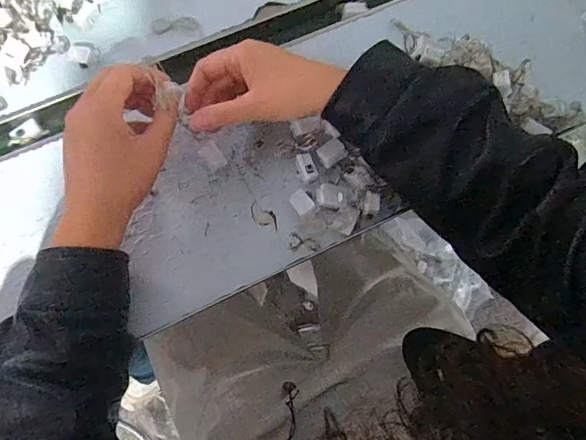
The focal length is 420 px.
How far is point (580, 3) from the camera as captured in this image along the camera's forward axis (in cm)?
45.5

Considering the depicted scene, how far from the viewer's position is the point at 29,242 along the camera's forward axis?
15.38 inches

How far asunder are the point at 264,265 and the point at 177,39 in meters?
0.258

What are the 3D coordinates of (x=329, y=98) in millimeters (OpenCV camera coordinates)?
(29, -99, 335)

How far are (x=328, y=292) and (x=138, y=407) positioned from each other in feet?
2.126

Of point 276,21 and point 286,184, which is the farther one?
point 276,21

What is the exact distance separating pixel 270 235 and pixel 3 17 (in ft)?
1.084

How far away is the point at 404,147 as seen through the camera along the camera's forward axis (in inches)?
14.87

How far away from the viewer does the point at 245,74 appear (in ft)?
1.136

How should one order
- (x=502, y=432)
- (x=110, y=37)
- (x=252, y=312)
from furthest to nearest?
(x=252, y=312) → (x=110, y=37) → (x=502, y=432)

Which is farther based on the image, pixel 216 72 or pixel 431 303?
pixel 431 303

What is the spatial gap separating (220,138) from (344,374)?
0.305 m

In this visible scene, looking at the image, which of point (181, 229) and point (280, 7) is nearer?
point (181, 229)

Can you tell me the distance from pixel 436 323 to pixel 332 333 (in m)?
0.139

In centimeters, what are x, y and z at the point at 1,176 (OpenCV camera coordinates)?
(-28.3, -4.3, 40.2)

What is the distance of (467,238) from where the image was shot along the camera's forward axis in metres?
0.368

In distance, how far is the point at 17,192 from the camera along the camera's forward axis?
397 millimetres

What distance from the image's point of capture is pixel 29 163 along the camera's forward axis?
40.2 cm

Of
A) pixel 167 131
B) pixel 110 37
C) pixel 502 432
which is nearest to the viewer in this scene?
pixel 167 131

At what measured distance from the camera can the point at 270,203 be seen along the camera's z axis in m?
0.404

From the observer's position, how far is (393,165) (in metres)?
0.388

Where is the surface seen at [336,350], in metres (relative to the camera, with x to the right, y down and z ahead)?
(0.056, 0.169, 0.562)

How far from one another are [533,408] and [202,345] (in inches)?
13.92
